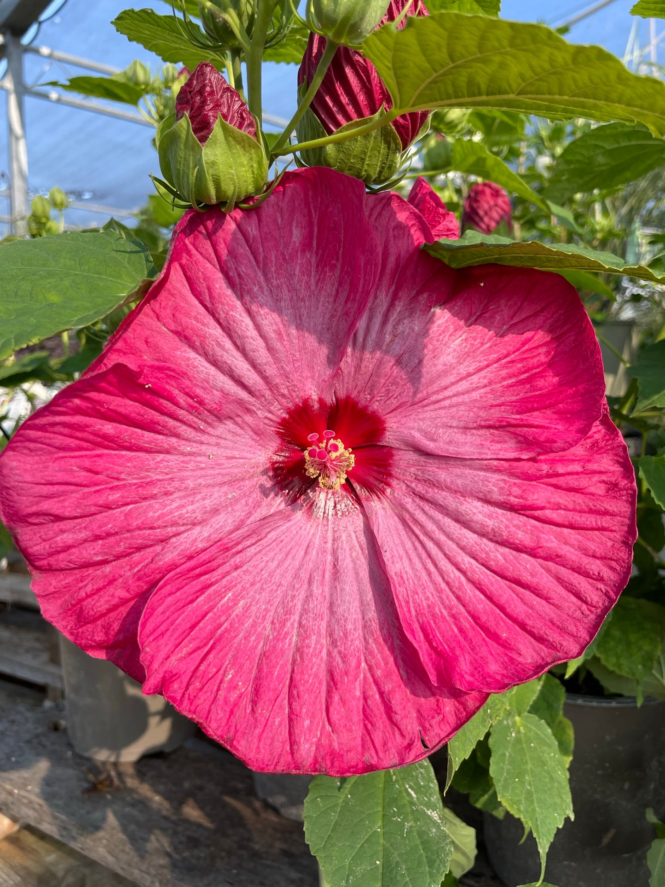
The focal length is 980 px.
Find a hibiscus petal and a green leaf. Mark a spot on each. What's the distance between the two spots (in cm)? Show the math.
Hibiscus petal: at (296, 648), depth ≈ 35.9 cm
Green leaf: at (530, 777), depth ≈ 49.1 cm
Difference in the image plane ≈ 14.5 cm
Depth difference = 49.1 - 35.9 = 13.2 cm
Total distance = √(difference in the image plane² + depth difference²) = √(14.5² + 13.2²) = 19.6 cm
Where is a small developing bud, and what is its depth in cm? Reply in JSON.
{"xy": [211, 142], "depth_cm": 33.1}
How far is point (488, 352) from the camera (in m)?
0.361
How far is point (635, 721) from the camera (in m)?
0.579
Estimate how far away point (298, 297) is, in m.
0.349
